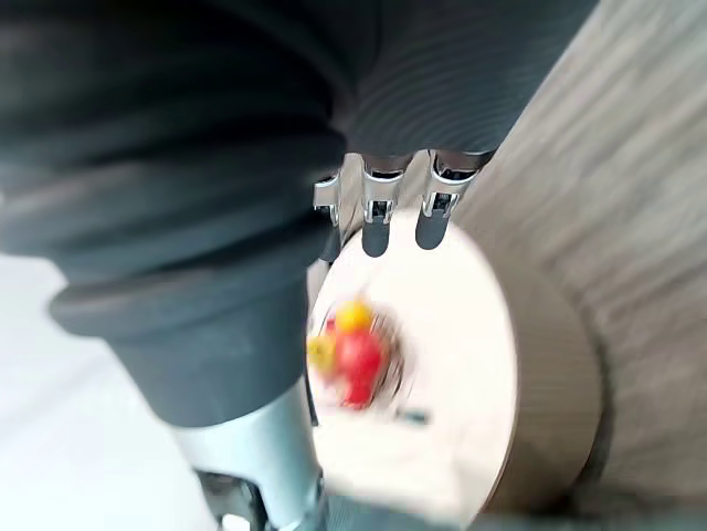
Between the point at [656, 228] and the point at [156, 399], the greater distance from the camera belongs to the point at [656, 228].
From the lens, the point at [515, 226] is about 679 millimetres away.
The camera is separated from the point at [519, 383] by 401 millimetres.
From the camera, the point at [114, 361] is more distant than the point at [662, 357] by 339 millimetres.
